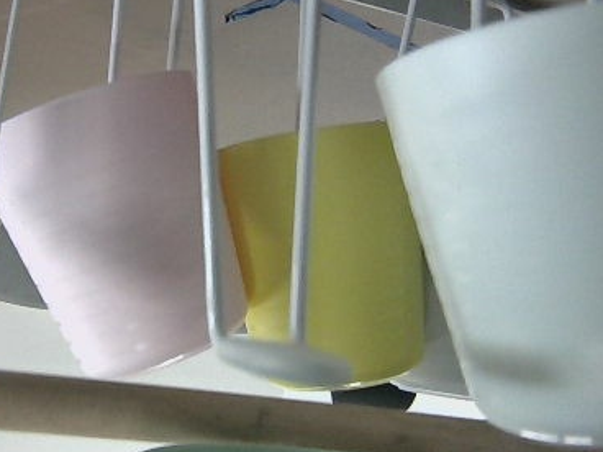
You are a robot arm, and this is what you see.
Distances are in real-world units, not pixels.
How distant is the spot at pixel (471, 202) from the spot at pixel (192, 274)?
9.0 centimetres
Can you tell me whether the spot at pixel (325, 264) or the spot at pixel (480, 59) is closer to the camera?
the spot at pixel (480, 59)
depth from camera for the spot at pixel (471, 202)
15.8 centimetres
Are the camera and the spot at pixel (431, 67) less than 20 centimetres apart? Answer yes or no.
yes
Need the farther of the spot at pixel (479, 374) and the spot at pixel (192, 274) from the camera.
the spot at pixel (192, 274)
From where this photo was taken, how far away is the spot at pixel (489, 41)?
14.8 centimetres
